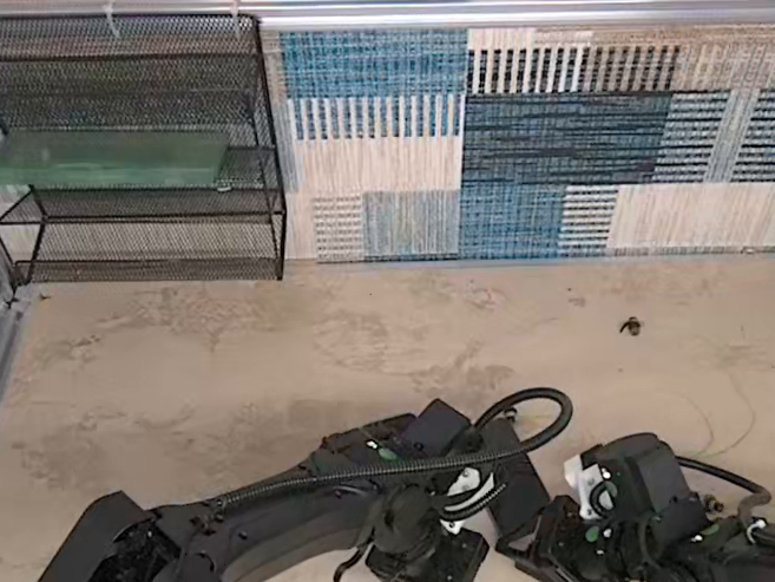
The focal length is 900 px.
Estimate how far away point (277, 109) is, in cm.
107.8
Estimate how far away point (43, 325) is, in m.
1.206
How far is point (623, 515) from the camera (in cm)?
77.2
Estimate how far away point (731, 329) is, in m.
1.164
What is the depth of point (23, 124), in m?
1.086
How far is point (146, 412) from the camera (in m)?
1.088
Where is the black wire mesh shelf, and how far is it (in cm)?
(118, 148), 108.3 cm
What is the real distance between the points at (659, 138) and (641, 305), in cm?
21.6
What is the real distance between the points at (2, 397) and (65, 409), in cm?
9.0
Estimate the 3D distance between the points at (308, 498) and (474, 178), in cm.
67.6
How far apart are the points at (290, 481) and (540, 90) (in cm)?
65.7
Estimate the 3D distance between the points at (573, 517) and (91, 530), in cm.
47.6
